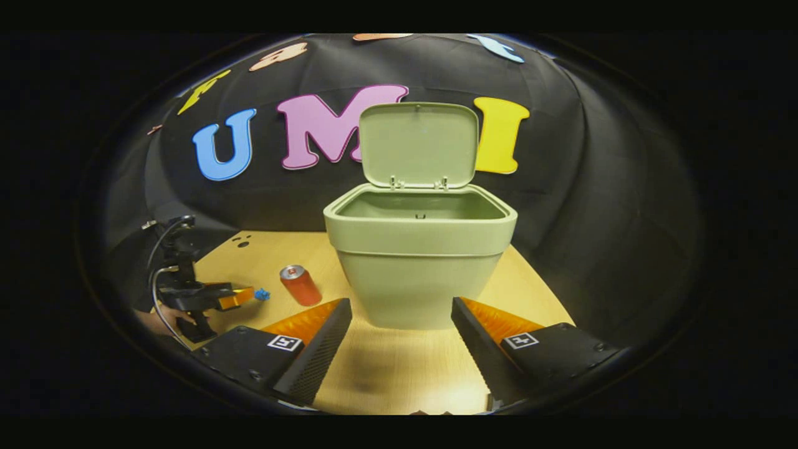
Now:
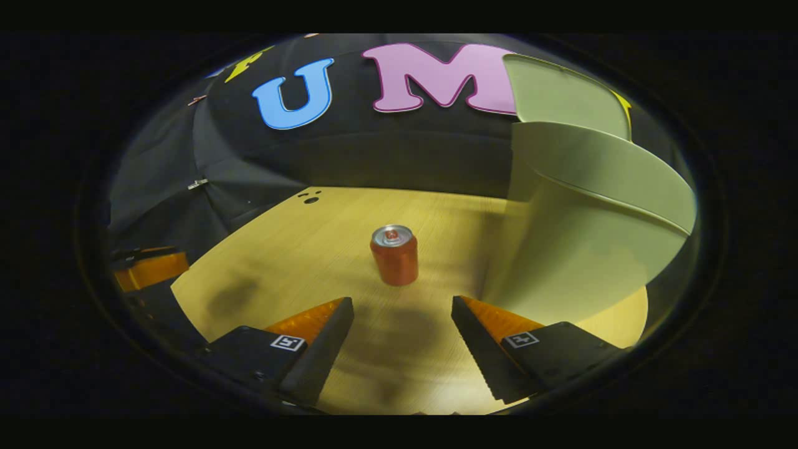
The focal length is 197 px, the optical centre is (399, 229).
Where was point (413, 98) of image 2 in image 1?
[311, 155]
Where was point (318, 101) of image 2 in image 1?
[242, 156]
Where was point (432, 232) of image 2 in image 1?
[335, 267]
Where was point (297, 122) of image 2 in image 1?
[225, 175]
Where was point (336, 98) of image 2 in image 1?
[255, 154]
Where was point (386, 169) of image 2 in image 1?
[298, 215]
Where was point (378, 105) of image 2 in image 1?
[285, 162]
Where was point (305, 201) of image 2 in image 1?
[238, 245]
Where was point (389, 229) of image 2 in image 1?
[290, 268]
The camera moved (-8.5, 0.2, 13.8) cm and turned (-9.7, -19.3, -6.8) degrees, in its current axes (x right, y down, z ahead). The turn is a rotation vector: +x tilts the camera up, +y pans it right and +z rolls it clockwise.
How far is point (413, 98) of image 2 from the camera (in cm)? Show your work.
Match in image 1: (311, 155)
Lens distortion: too large to triangulate
Depth ~ 36.1 cm
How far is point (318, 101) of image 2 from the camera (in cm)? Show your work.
Match in image 1: (242, 156)
Lens distortion: too large to triangulate
Depth ~ 40.3 cm
